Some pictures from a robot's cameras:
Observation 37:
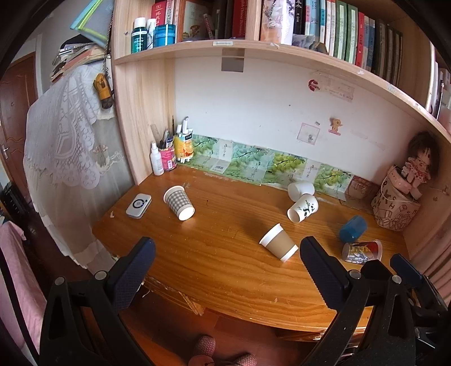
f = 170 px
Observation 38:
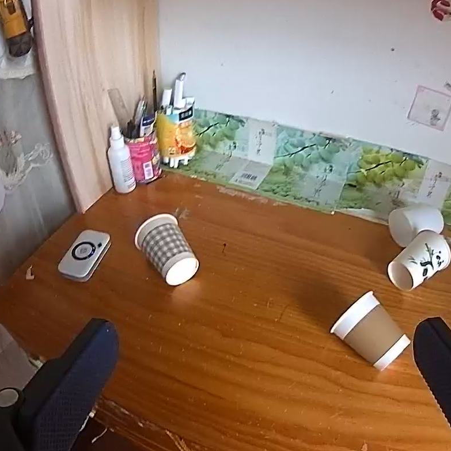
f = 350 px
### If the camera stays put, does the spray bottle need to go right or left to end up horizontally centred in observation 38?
Right.

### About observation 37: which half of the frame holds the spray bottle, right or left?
Left.

